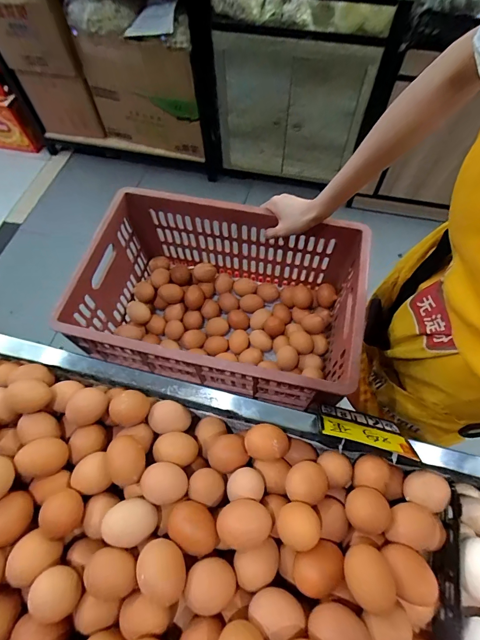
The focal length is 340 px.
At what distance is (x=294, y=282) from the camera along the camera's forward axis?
29.55 inches

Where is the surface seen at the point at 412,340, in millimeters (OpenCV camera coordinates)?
(236, 28, 458)

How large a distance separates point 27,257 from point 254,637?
1.756 metres

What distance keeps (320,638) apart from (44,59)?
7.221ft

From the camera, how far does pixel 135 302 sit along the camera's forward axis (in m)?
0.722

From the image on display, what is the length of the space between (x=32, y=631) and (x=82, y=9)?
183.5 centimetres

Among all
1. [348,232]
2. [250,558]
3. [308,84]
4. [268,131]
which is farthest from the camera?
[268,131]

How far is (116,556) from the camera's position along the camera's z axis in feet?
1.065

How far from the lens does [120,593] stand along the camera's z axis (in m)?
0.310

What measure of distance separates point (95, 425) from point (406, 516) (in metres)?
0.372

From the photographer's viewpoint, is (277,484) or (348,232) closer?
(277,484)

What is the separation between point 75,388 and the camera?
445 millimetres

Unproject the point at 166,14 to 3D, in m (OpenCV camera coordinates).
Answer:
(-0.259, -1.079, 1.187)

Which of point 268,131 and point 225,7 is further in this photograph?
point 268,131

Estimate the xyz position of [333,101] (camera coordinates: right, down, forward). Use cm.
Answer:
(37.1, -87.0, 133.8)

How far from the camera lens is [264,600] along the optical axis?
315mm

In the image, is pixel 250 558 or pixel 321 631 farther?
pixel 250 558

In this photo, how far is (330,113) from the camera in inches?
54.22

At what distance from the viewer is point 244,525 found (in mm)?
340

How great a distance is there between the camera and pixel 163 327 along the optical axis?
743 mm

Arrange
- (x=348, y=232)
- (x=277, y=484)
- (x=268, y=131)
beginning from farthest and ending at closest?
(x=268, y=131), (x=348, y=232), (x=277, y=484)

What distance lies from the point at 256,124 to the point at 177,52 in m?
0.389

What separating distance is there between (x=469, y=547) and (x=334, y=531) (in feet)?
0.469
